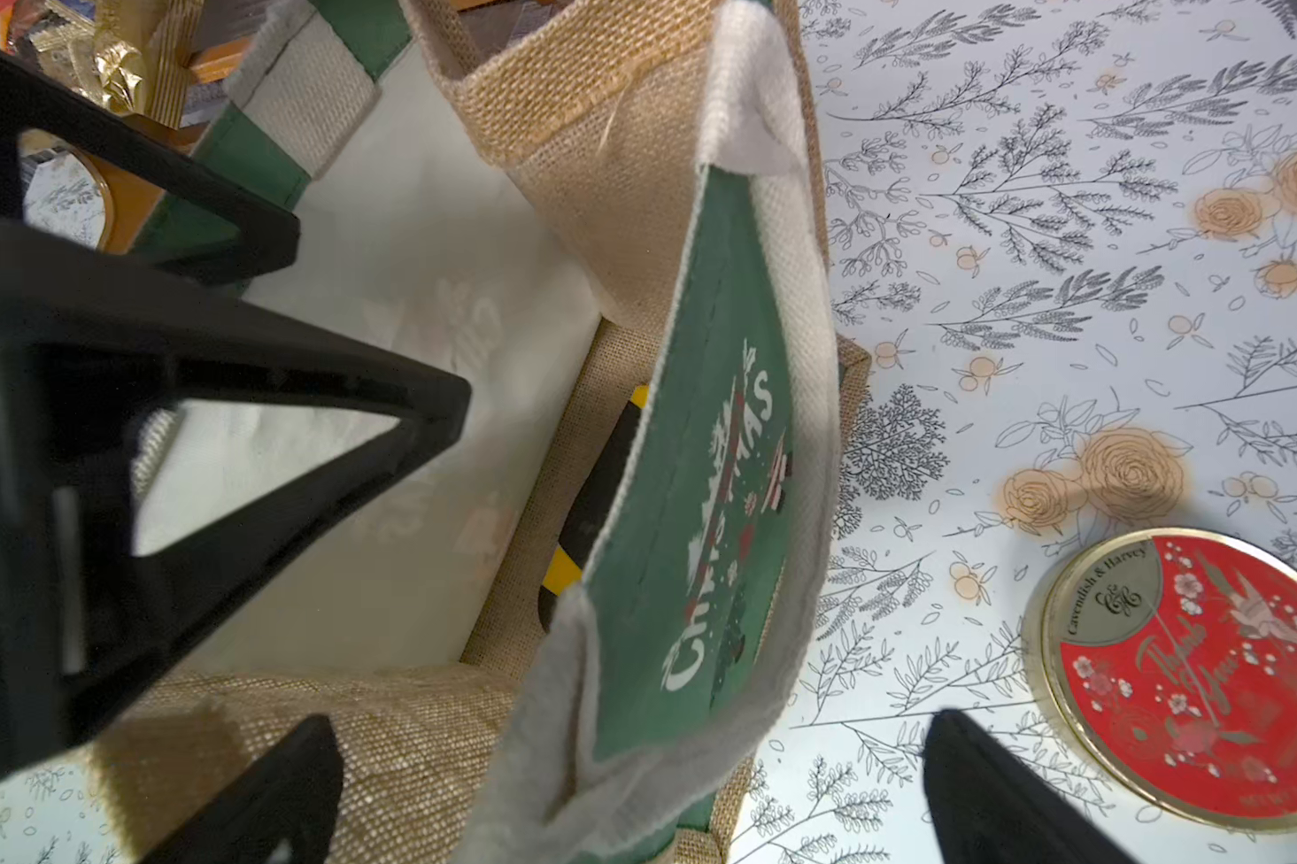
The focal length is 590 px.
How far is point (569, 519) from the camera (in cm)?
34.8
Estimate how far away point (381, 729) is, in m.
0.158
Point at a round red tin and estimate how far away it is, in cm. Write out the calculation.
Pixel: (1198, 662)
Opposite edges: (1131, 788), (1288, 566)
Size in pixels = sqrt((1288 - 1131)**2 + (788 - 566)**2) = 272 px
True size ~ 10.0 cm
Depth = focal length * true size / size in pixels = 590 * 10.0 / 272 = 21.7 cm
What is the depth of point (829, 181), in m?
0.384
